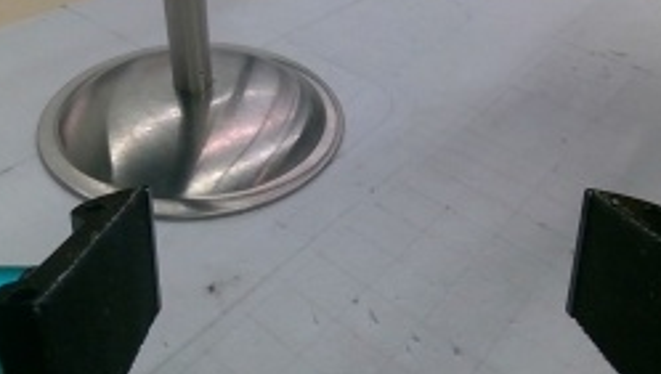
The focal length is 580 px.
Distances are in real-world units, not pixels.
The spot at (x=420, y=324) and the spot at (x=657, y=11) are 375 mm apart.
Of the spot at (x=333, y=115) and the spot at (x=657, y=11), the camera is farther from the spot at (x=657, y=11).
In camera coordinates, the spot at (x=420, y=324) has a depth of 208 mm.
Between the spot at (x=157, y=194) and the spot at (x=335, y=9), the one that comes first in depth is the spot at (x=157, y=194).
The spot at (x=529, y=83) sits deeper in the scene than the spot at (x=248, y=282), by 133 mm.
